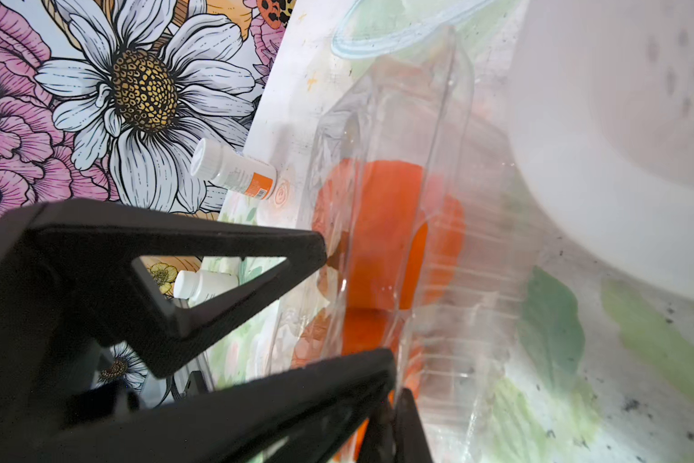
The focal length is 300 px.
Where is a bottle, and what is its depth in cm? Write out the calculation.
Location: (219, 165)
Endpoints: (227, 188), (239, 155)
Size in pixels = sqrt((239 - 227)^2 + (188 - 155)^2) = 35 px
True size ≈ 3.7 cm
Depth = focal length * true size / size in pixels = 300 * 3.7 / 35 = 31.7 cm
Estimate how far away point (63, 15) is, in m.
0.365
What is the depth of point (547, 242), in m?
0.150
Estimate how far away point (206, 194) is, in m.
0.525
